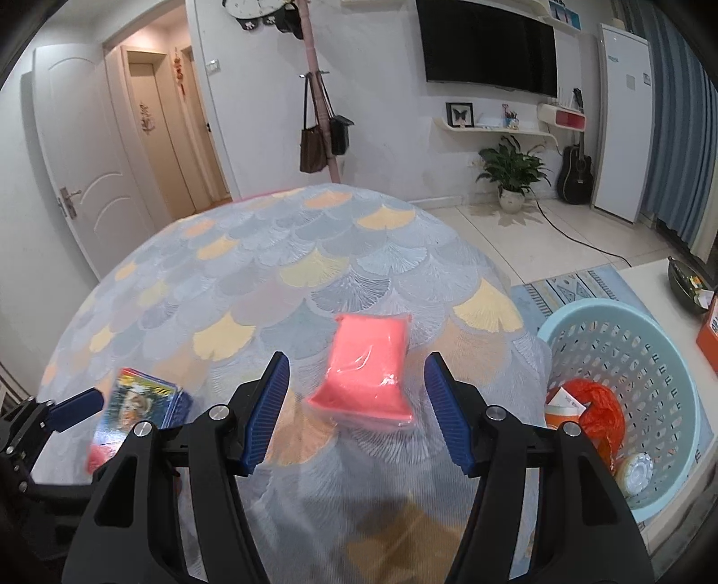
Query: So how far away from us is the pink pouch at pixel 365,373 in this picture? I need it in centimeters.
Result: 13 cm
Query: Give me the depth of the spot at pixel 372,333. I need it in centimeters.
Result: 14 cm
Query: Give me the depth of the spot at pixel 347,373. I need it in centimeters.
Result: 13 cm
